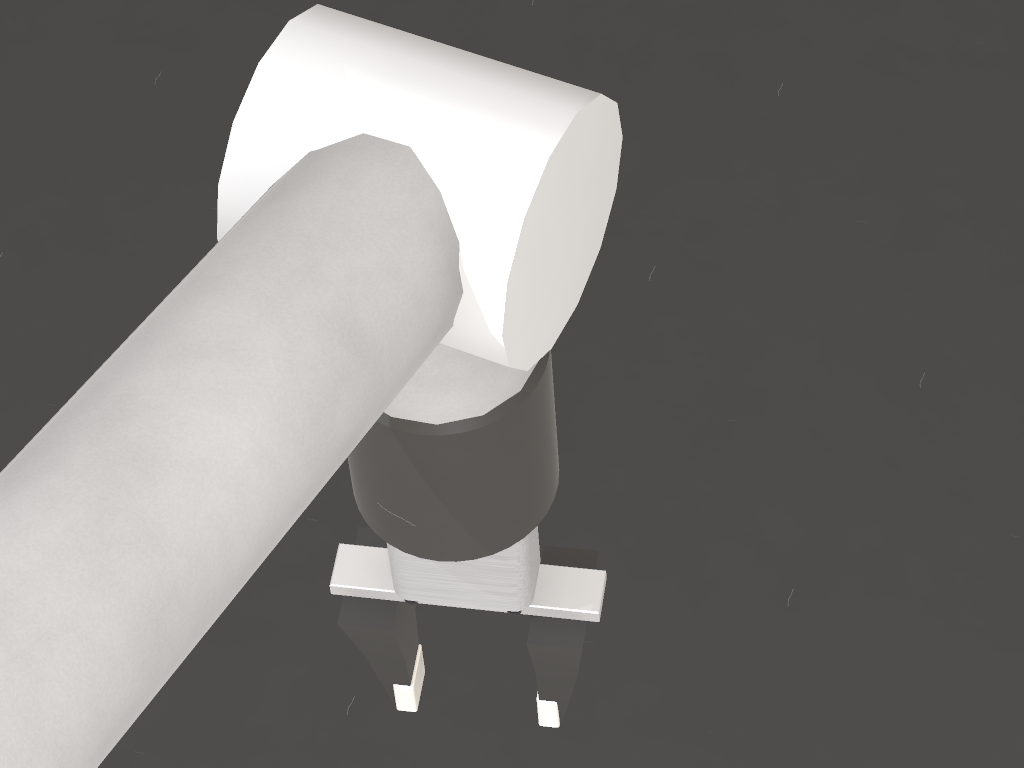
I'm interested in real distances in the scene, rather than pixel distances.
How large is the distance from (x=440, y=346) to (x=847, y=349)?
1.796 meters

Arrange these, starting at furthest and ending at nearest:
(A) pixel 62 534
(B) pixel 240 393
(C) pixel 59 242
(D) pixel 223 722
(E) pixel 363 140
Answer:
(C) pixel 59 242 > (D) pixel 223 722 > (E) pixel 363 140 > (B) pixel 240 393 > (A) pixel 62 534

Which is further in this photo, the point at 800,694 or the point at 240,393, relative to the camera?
the point at 800,694

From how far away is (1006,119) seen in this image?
2814 mm

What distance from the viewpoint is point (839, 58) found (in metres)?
2.867

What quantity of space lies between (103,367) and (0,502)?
64 millimetres

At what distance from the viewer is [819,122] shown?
9.236 ft

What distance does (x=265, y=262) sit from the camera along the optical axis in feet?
2.561

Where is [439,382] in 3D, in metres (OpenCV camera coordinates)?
(-0.021, 0.000, 0.887)

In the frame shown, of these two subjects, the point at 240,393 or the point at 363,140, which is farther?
the point at 363,140

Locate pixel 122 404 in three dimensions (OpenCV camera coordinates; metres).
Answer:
(-0.091, 0.005, 0.732)

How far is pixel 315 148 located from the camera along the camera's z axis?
83.1 cm

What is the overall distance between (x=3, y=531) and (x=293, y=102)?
186 mm

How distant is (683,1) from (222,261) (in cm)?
217.0

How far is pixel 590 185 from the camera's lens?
0.861m

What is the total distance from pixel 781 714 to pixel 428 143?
64.23 inches

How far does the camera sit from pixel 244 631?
2466 mm

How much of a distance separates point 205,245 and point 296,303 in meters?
1.973

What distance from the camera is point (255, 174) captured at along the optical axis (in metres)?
0.838

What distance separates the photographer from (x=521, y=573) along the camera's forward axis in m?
0.995

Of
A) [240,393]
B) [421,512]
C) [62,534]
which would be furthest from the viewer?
[421,512]

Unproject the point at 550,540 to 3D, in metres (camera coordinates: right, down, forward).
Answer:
(0.031, 0.126, 2.519)

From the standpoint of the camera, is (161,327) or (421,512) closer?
(161,327)
